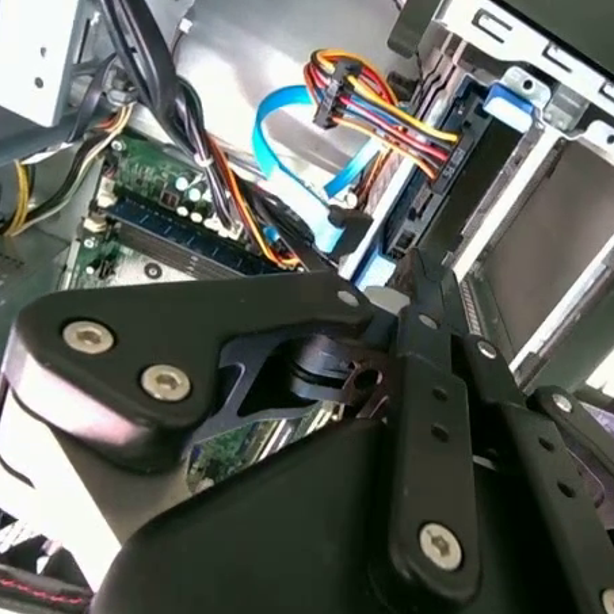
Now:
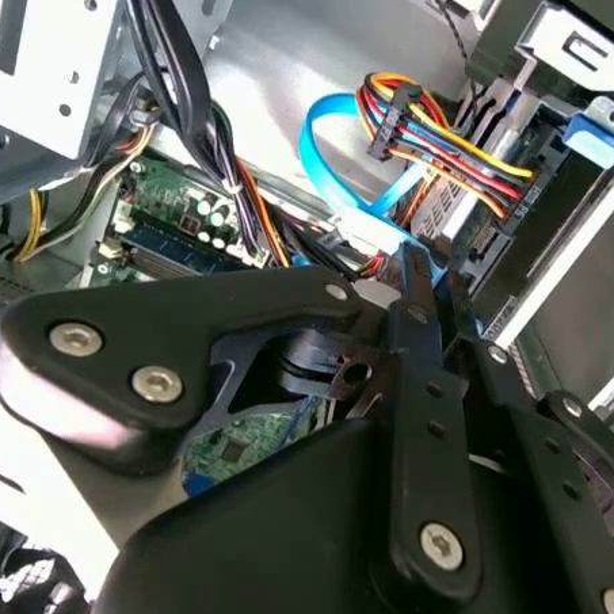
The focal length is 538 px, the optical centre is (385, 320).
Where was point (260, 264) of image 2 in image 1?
[235, 238]
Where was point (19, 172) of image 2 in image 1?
[3, 144]
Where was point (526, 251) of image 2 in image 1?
[459, 209]
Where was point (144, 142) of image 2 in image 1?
[123, 121]
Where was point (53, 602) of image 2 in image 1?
[46, 554]
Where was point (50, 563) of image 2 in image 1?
hidden
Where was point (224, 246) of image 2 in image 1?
[202, 220]
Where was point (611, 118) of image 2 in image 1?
[525, 86]
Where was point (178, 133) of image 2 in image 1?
[151, 110]
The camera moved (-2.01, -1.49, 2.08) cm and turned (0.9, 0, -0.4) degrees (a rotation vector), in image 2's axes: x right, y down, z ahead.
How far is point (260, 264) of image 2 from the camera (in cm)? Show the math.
In image 1: (235, 238)
Lens distortion: small
Corrected for the turn = (235, 238) rotated by (-0.9, 0, 0.4) degrees = (236, 246)
Parallax in x = 236 - 260 = -24 px
Pixels from centre = 236 - 385 = -149 px
Depth = (focal length · move right - pixels from centre · move ahead) / parallax = (538 · (-2.01) - (-149) · 2.08) / (-24) = (-1081.38 - (-309.92)) / (-24) = -771.46 / (-24) = 32.1 cm
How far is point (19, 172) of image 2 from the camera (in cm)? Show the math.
In image 1: (3, 144)
Lens distortion: too large to triangulate
Estimated depth ≈ 19.8 cm
